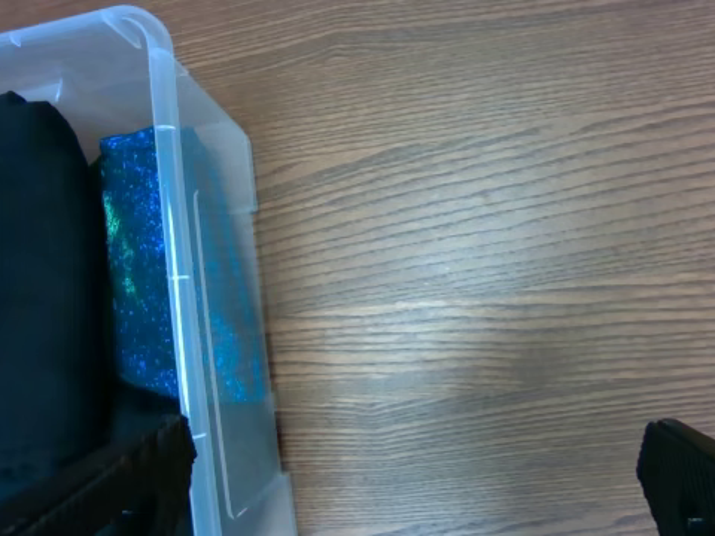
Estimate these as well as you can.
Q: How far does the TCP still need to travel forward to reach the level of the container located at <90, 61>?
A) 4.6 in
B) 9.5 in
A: B
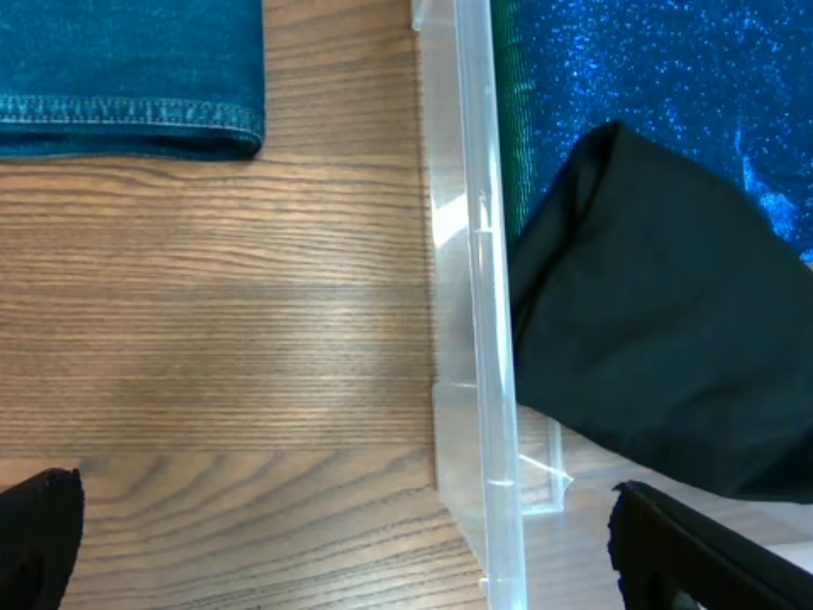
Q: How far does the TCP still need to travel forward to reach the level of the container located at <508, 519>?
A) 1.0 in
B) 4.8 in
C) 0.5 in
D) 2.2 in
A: D
